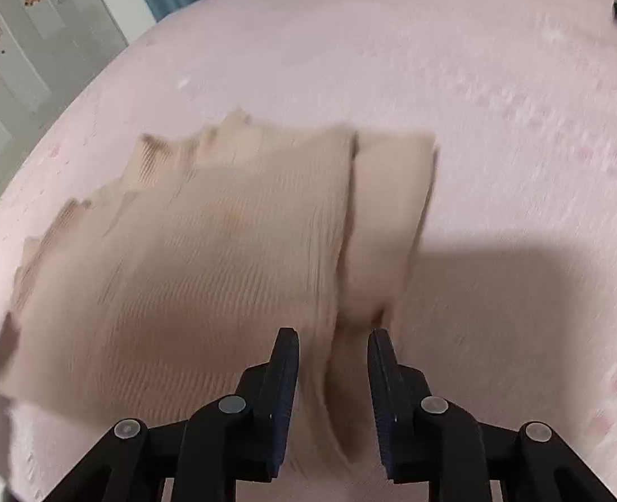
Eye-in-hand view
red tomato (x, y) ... No red tomato visible
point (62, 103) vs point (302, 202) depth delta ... 49.5 in
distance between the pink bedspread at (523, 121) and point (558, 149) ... 1.6 in
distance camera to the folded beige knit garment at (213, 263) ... 8.3 in
